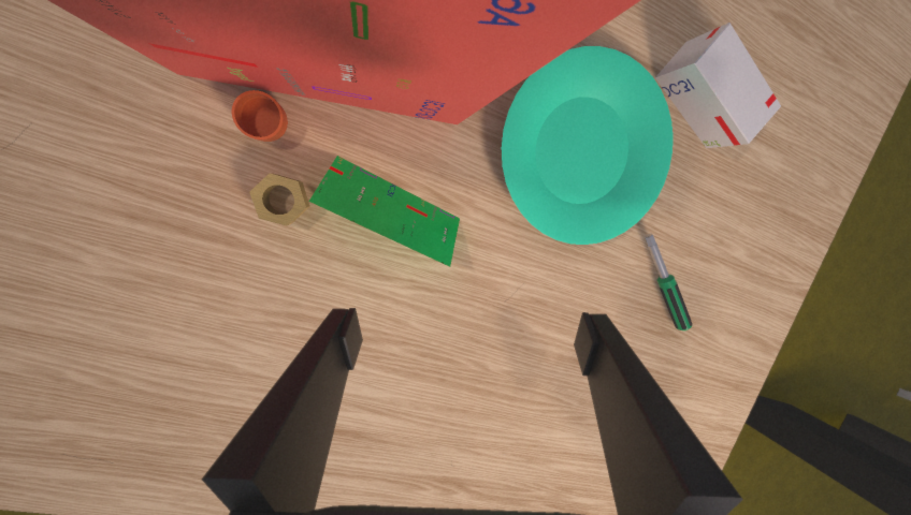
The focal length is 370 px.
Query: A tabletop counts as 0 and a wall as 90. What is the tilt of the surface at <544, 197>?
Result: 25 deg
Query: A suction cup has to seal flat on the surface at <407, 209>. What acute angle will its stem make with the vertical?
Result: 47 deg
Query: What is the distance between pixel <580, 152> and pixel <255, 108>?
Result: 0.249 m
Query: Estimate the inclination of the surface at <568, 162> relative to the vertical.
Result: 90 deg
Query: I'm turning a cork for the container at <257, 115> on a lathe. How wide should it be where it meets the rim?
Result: 0.027 m
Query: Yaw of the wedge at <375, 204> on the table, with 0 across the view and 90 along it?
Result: 27 deg
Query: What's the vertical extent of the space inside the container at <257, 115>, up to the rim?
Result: 0.013 m
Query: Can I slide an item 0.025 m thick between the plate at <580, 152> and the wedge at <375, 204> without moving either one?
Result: Yes
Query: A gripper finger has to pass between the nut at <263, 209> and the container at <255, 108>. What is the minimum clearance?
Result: 0.022 m
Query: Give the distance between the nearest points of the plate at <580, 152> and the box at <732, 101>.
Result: 0.014 m
